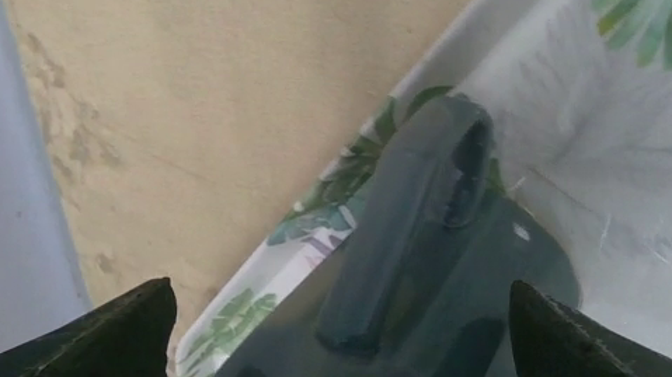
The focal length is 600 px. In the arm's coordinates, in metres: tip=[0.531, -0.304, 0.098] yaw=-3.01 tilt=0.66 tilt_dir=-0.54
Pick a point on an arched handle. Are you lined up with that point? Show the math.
Arched handle: pixel (432, 167)
Going straight down, the gripper lands at: (341, 293)
Offset right in the image ≈ 0.018 m
Offset up in the image ≈ 0.035 m
Image right, in the arm's axes = (cos(yaw), sin(yaw)) = (cos(-3.01), sin(-3.01)) = (-0.991, -0.131)
Image up, in the arm's axes = (-sin(yaw), cos(yaw)) = (0.131, -0.991)
Move = offset right · image right + offset up · image up = 0.018 · (-0.991, -0.131) + 0.035 · (0.131, -0.991) = (-0.013, -0.037) m
Target = tip + move = (0.531, -0.304) + (-0.013, -0.037) = (0.518, -0.341) m
Distance to move = √((-0.013)² + (-0.037)²) = 0.039 m
Lined up (within 0.02 m)? 0.039 ≥ 0.02, so no
